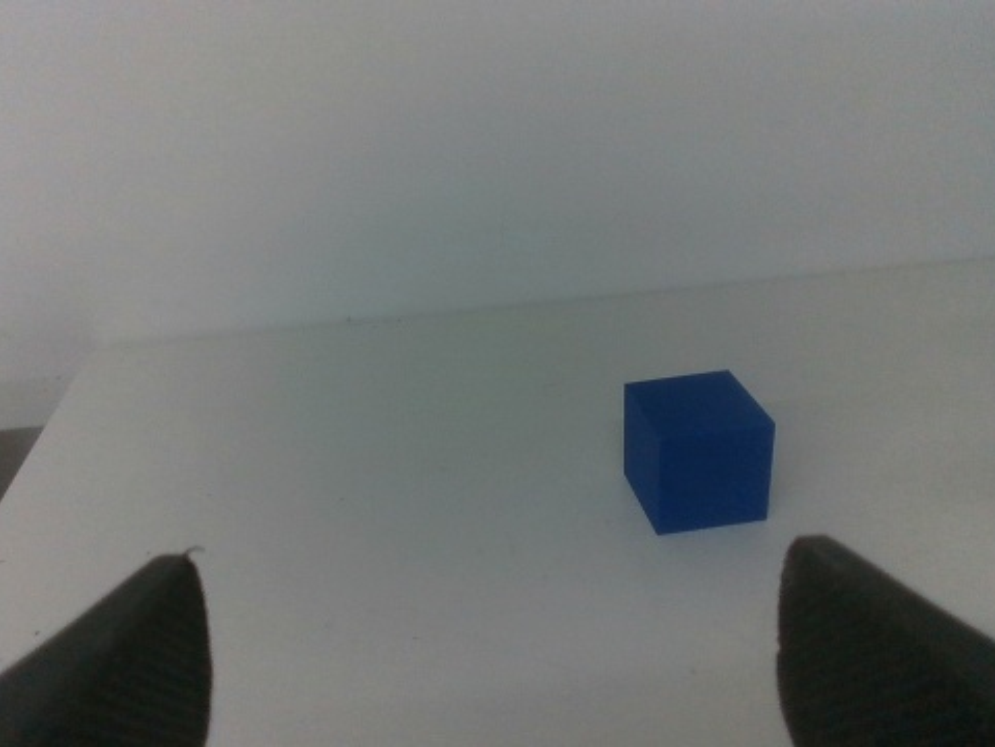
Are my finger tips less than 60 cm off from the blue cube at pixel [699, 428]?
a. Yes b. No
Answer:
a
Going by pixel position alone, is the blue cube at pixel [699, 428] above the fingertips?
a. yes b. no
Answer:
a
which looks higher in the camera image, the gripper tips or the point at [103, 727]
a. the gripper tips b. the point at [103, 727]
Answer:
a
